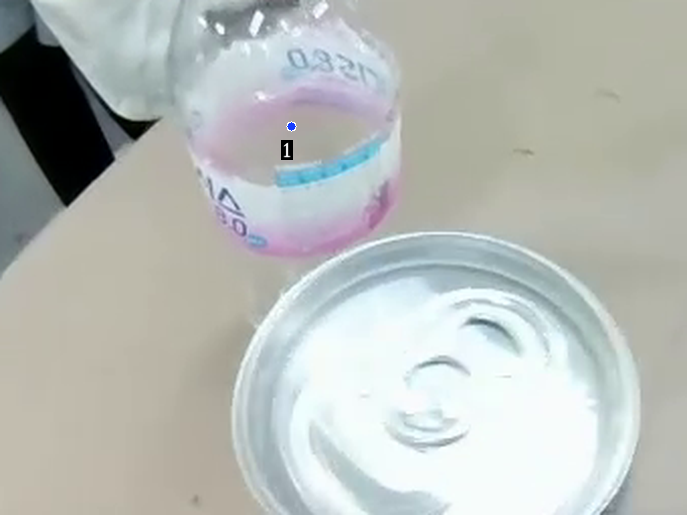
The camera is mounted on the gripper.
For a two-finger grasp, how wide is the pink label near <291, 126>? 50 millimetres
